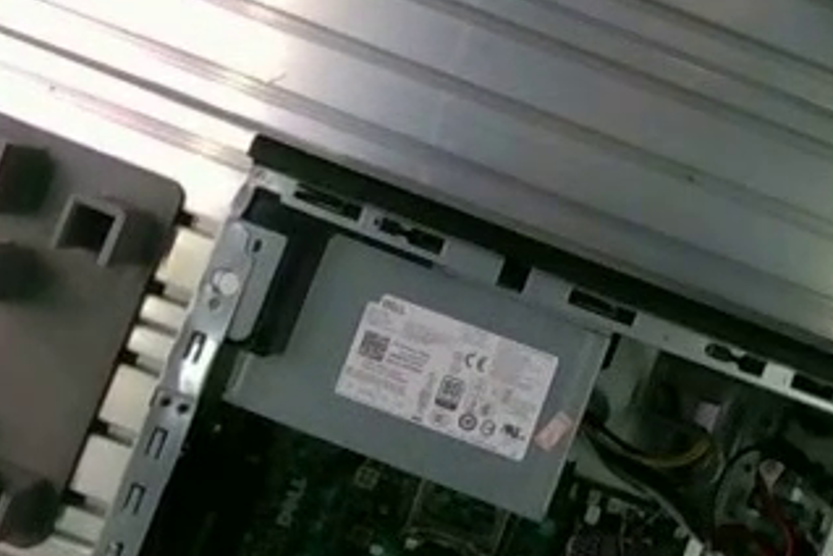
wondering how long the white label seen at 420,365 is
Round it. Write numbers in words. eight centimetres
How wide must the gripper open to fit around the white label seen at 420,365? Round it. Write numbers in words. four centimetres
